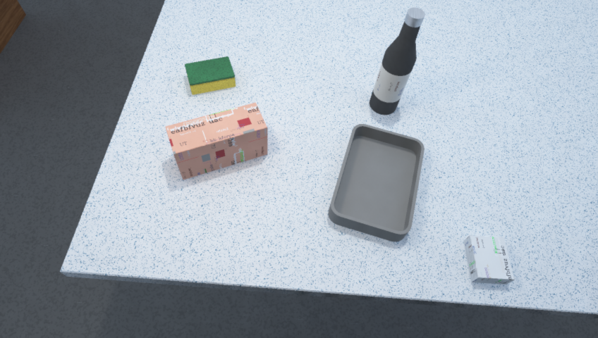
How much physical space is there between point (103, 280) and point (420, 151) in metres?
1.269

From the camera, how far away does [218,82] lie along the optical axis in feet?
2.727

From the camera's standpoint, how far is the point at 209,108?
825mm

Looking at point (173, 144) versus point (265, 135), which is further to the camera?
point (265, 135)

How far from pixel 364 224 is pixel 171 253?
1.068ft

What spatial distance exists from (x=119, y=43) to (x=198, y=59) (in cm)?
148.9

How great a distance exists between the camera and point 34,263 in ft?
4.857

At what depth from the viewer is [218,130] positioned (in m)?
0.689

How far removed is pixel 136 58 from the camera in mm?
2069

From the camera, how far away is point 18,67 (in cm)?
198.4

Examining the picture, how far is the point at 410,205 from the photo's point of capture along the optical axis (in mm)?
702

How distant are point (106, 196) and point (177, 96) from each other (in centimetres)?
25.7

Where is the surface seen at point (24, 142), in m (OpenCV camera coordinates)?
(-1.218, -0.117, 1.756)

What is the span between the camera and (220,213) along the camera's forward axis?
0.701 meters

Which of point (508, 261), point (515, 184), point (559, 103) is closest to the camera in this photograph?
point (508, 261)

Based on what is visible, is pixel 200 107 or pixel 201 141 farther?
pixel 200 107

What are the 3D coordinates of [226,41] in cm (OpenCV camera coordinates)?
(-17.1, -30.2, 93.5)
